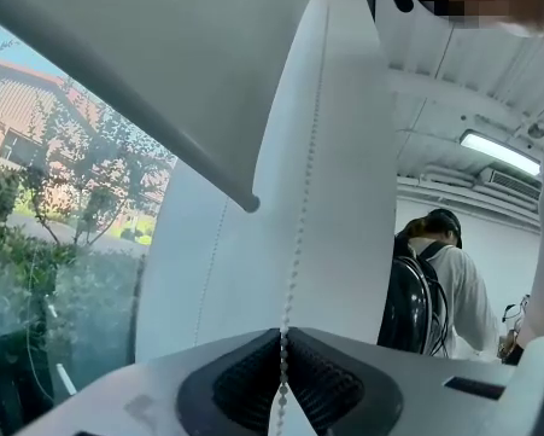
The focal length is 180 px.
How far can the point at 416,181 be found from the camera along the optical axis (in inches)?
73.37

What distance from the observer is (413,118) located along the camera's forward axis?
4.803 feet

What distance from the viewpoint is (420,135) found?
1.607 meters

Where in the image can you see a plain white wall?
(343, 160)

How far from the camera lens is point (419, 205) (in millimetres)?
2159

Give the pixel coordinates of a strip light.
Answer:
(497, 150)

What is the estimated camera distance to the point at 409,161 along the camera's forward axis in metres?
2.025

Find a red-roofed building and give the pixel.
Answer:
(4,114)

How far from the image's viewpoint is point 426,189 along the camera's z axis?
72.71 inches

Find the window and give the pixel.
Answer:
(23, 256)

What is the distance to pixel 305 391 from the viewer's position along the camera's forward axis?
68 mm
